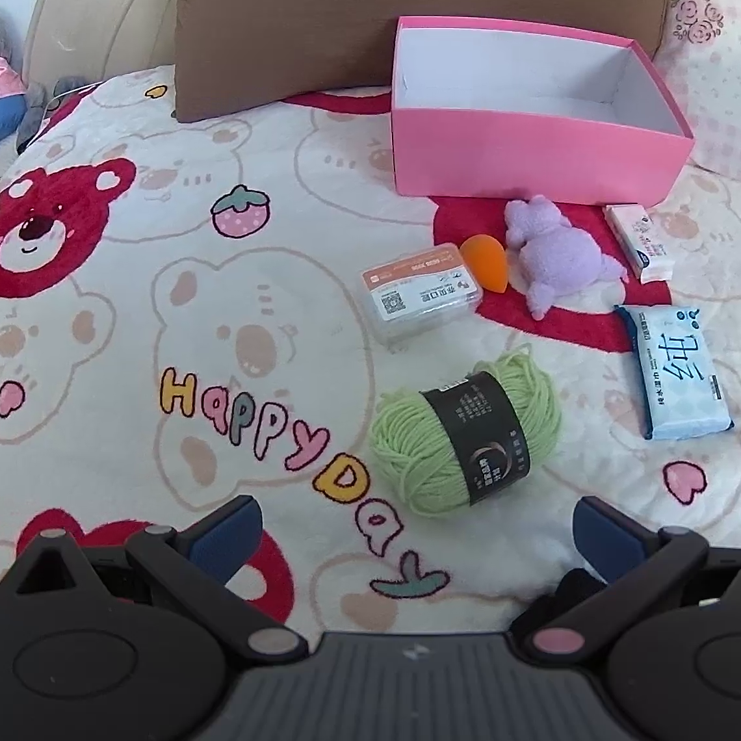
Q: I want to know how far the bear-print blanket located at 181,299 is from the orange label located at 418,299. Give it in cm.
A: Around 21.5 centimeters
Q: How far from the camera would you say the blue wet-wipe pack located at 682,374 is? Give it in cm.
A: Around 35.5 centimeters
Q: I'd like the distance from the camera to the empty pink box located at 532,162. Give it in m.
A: Around 0.406 meters
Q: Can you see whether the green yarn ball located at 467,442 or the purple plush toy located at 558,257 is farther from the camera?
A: The purple plush toy
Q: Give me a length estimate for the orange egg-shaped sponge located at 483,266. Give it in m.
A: Around 0.054 meters
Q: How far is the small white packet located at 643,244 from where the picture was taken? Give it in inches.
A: Around 16.3 inches
